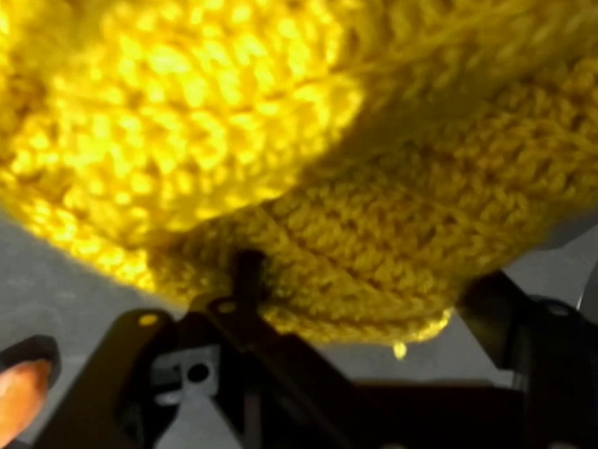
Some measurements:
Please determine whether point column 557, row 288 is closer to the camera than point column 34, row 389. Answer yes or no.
no
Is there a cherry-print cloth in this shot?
No, I don't see any cherry-print cloth here.
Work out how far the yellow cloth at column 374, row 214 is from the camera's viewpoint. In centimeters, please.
13.6 centimeters
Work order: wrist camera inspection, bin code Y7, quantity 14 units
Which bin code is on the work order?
Y7
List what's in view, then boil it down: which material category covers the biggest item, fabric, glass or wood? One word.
Fabric
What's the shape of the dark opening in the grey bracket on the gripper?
Small and round
